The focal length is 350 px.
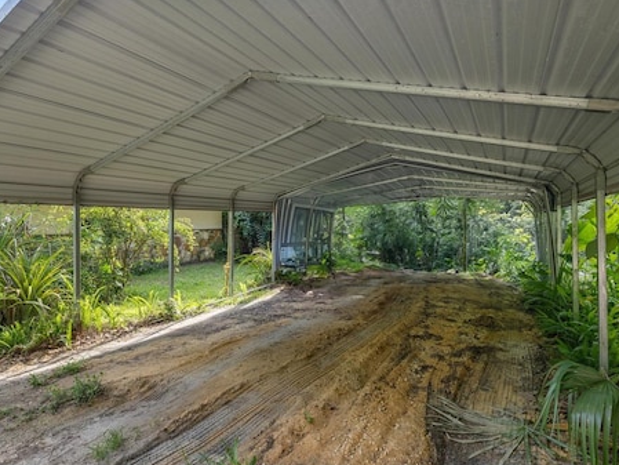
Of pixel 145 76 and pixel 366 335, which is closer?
pixel 145 76

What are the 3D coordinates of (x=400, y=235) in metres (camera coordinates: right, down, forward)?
(3.24, 0.09, 12.45)

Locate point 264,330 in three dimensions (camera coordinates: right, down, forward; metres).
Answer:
(-0.65, 1.38, 4.92)

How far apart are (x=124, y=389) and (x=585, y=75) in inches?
157

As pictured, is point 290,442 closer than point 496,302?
Yes

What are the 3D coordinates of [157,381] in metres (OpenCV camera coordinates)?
(-1.42, 1.39, 3.25)

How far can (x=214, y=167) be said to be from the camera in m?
5.40

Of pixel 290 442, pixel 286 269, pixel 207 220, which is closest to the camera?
pixel 290 442

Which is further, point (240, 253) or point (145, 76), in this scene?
point (240, 253)

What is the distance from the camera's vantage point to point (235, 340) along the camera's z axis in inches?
177

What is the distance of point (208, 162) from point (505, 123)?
12.6 ft

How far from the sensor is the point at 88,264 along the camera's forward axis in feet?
20.0

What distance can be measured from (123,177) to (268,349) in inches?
124

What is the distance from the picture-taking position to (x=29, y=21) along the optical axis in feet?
6.43

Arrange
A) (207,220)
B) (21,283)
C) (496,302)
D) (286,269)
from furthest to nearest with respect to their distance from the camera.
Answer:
(207,220), (286,269), (496,302), (21,283)

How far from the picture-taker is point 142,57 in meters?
2.42

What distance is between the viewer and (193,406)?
9.15 feet

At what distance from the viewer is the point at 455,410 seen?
2783mm

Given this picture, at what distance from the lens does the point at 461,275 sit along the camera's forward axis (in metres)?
10.2

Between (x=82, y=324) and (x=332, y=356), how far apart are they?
338 cm

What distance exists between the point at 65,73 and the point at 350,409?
3.33 meters

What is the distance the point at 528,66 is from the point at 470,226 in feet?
36.3

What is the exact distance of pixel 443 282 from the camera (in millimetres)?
8962
